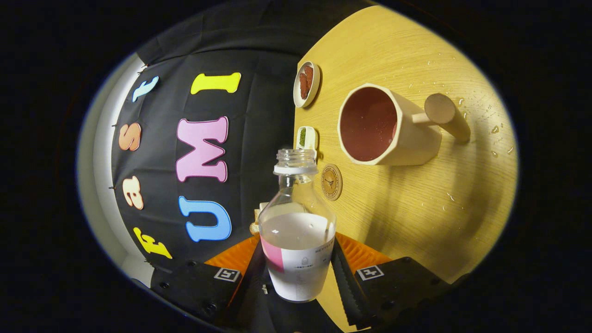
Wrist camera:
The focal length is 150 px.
is the wooden table at (416, 208) more distant from the lens than the small round wooden coaster at (331, 182)
True or false?
Answer: false
Tell me how far it is between the cream faceted cup at (386, 126) and the wooden table at (416, 208). Use mm. Just the number.
Answer: 126
Can you tell how far the cream faceted cup at (386, 126) is from the camera in mm? Just the number.
Answer: 151
Camera-to-small round dish at (306, 83) range in mm? Just the number.
Answer: 461
How far back from the lens is the point at (198, 207) in mm? Just the number.
Answer: 613
If you measured straight from the point at (198, 207) to the point at (185, 227) with a ruler, what would you get in mm? Just the number.
Answer: 184
Which would the camera see as farther away: the point at (335, 178) or the point at (262, 90)?
Answer: point at (262, 90)
Checking: how far is the point at (185, 227) from my camera right now in mm? Just the number.
Answer: 597
